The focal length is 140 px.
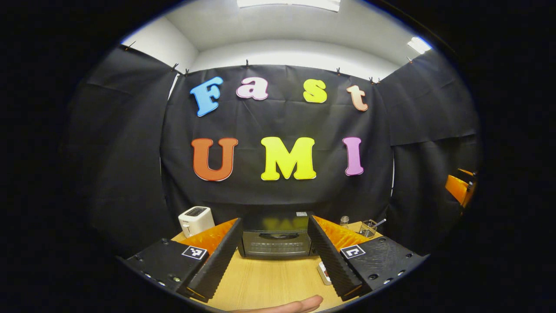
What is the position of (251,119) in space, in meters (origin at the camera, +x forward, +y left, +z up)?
(0.832, 0.158, 0.283)

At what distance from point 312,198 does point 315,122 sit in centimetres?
54.1

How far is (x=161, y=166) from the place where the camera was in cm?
66.4

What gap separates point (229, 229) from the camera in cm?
10.9

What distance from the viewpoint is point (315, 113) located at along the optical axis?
85.0cm

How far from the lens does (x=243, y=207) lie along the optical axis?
0.757 meters

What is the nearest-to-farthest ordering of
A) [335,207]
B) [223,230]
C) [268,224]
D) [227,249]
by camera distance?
[227,249] < [223,230] < [268,224] < [335,207]

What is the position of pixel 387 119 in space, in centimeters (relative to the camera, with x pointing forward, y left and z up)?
(83.9, -93.3, 37.7)

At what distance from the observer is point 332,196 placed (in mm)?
785

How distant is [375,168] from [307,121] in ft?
2.046

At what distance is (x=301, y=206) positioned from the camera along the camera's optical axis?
0.771 meters

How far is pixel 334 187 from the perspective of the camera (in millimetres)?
789

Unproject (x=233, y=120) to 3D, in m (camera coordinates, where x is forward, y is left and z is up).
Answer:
(0.820, 0.275, 0.279)

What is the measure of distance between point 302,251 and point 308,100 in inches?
38.58

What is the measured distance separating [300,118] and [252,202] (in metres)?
0.665

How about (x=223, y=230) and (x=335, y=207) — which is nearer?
(x=223, y=230)

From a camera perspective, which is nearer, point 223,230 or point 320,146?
point 223,230

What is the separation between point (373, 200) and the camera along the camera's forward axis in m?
0.791

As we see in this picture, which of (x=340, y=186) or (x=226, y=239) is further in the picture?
(x=340, y=186)

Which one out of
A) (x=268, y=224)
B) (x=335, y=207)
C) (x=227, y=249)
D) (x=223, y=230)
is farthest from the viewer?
(x=335, y=207)

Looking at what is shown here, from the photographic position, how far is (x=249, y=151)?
80.9 centimetres

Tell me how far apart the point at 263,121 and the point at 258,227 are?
2.221 feet

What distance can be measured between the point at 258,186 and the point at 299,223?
0.381 meters
